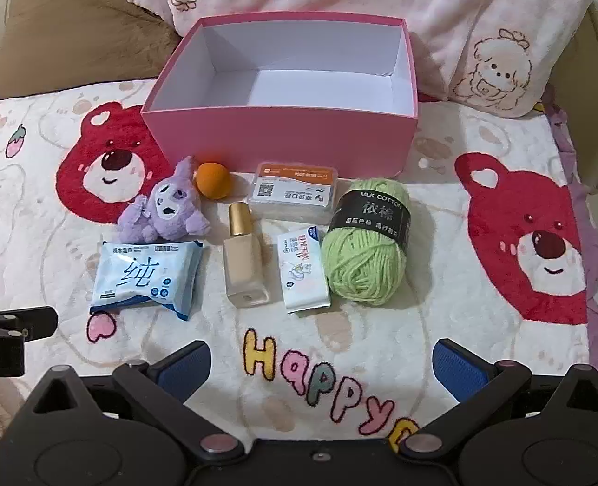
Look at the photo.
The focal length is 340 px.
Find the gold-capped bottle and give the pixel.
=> (243, 259)
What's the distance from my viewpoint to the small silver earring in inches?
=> Small silver earring not visible
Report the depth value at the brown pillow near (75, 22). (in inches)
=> 17.9 inches
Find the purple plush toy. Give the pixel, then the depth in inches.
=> (165, 215), 13.9 inches
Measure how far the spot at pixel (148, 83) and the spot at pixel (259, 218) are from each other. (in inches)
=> 13.6 inches
